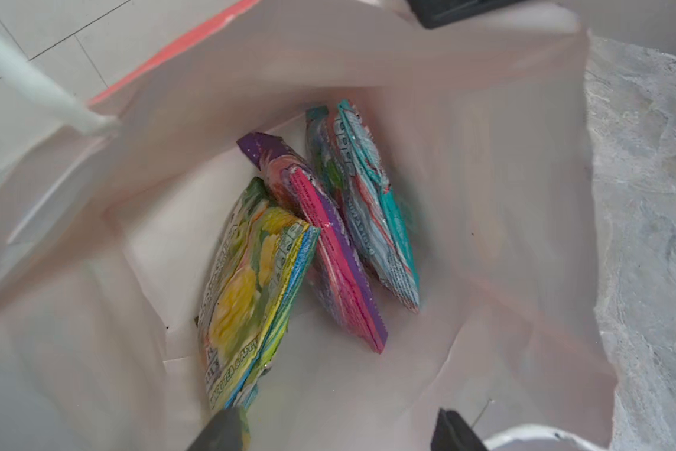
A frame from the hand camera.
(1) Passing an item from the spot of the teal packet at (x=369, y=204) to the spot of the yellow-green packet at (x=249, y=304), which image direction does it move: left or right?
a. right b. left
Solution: b
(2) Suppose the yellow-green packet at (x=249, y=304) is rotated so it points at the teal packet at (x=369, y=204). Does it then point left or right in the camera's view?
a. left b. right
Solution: b
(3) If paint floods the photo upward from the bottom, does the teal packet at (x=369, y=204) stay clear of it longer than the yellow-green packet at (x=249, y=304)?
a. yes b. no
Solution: a
